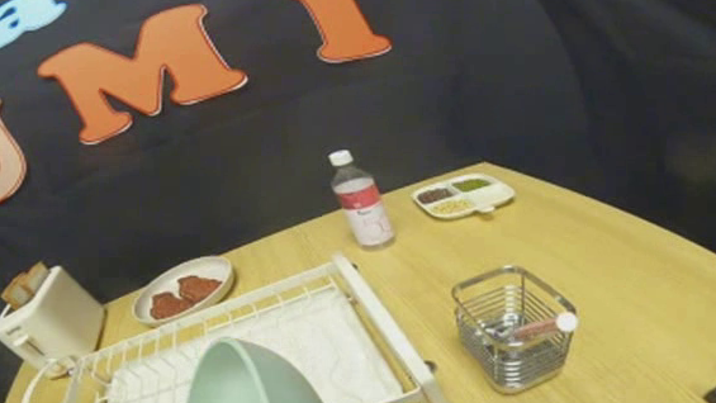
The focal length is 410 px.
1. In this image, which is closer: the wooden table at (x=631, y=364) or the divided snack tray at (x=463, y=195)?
wooden table
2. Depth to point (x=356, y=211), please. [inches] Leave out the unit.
23.3
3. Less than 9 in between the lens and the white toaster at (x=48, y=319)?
no
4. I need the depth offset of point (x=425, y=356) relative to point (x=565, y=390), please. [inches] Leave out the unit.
3.5
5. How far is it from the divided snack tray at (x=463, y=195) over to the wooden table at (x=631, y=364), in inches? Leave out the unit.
17.0
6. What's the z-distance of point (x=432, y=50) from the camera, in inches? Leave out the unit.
31.0
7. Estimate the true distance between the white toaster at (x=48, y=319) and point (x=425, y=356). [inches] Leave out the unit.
21.6
